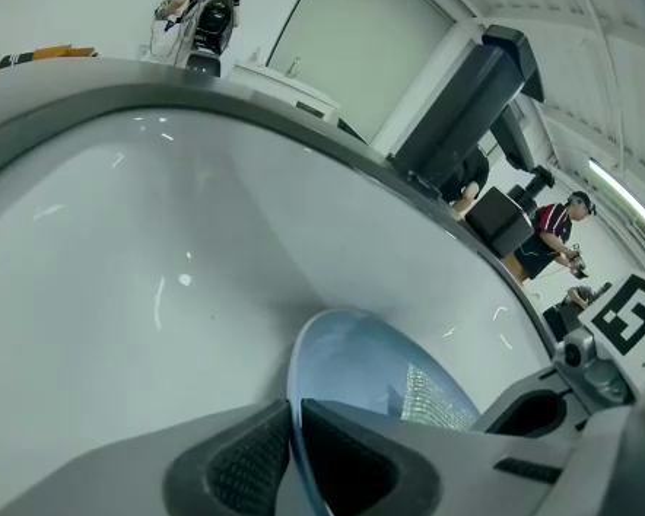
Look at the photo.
point column 467, row 130 further than 300 mm from cam
Yes or no?
Answer: no
Which one is closer to the lens, point column 415, row 114 or point column 237, row 155, in this image?
Answer: point column 237, row 155
How far apart are point column 326, row 171 and point column 178, row 110 in real space, point to point? I need it in millimetres. Number only.
Answer: 96
Say whether point column 326, row 171 sits closer to the lens than point column 178, row 110 does. Yes or no?
Answer: no
Quick one: depth of point column 232, row 118? I need it in millimetres. Number only.
Answer: 115
Please report the distance between the lens and point column 362, row 96. I need it in millimetres. Number only.
Answer: 2402
How far do you reckon point column 415, row 114 is from point column 232, row 118? I need it in millimetres. Number only.
Answer: 3279
